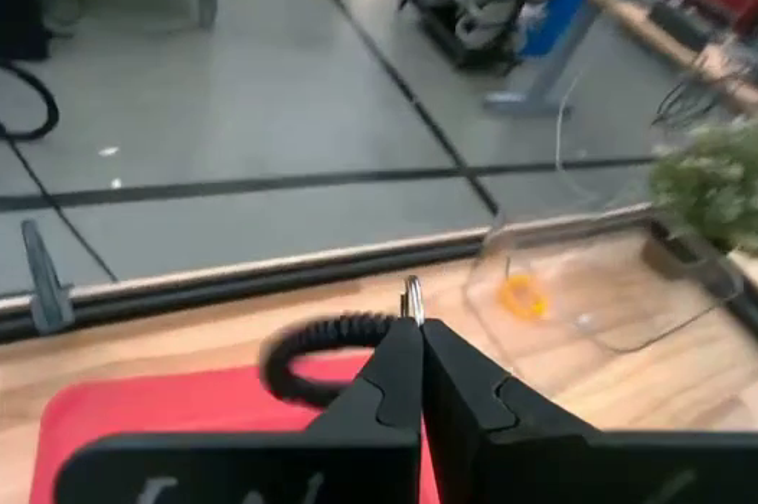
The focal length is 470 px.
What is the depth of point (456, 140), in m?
2.369
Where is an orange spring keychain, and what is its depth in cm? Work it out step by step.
Position in the image: (523, 300)
Edge pixels: (506, 280), (541, 316)
Size in the image = sqrt((541 - 506)^2 + (316 - 280)^2) = 50 px
Actual size: about 5.5 cm
Depth = focal length * actual size / size in the image = 470 * 5.5 / 50 = 51.7 cm
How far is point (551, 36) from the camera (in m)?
3.151
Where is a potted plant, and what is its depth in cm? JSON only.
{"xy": [744, 183], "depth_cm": 50.4}
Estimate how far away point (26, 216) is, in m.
1.373
